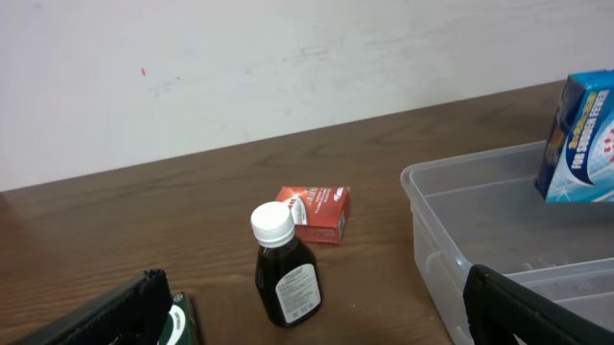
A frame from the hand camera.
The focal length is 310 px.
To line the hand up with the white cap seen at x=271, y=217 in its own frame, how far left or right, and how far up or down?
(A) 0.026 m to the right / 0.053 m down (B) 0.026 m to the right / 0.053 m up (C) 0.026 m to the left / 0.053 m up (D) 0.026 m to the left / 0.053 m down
D
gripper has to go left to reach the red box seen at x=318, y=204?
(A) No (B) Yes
A
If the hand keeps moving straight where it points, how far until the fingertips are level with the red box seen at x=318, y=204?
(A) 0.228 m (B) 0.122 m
A
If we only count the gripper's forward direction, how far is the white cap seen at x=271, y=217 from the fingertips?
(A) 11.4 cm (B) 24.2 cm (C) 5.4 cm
A
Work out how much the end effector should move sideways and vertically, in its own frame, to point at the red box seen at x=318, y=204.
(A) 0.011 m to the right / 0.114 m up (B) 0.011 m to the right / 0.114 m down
B
